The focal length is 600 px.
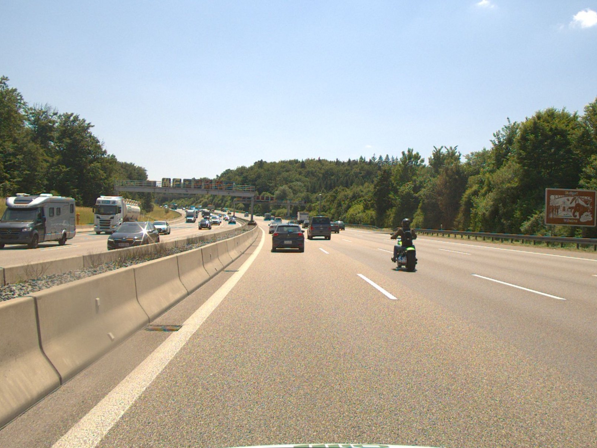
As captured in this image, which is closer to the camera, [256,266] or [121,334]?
[121,334]

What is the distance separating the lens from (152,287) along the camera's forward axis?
32.9 ft

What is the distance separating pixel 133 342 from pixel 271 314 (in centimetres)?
286

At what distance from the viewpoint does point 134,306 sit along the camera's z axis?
28.7 feet

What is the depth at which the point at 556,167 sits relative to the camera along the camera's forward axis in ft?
195

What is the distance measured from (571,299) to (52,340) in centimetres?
992

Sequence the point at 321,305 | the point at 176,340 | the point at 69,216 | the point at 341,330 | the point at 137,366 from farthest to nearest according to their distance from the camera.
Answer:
the point at 69,216 → the point at 321,305 → the point at 341,330 → the point at 176,340 → the point at 137,366

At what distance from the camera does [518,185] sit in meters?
57.8

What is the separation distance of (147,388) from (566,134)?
57.6 m

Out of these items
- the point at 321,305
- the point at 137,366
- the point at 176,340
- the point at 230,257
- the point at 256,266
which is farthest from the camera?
the point at 230,257

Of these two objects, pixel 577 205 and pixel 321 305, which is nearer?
pixel 321 305

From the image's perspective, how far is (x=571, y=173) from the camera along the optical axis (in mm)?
55774

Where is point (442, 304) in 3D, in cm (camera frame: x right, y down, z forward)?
(273, 144, 1135)

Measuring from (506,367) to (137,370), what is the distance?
3.87 meters

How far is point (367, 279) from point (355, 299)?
4251 millimetres

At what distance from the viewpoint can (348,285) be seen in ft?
47.6

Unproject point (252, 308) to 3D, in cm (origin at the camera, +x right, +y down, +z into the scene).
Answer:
(-81, 142, 1060)

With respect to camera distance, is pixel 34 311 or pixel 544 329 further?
pixel 544 329

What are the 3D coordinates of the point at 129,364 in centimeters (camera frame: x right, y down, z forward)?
(-181, 143, 648)

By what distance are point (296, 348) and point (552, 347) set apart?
3185mm

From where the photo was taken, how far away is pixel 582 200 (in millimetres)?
41013

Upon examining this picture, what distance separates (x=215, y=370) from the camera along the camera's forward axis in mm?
6222

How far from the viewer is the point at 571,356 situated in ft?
22.6
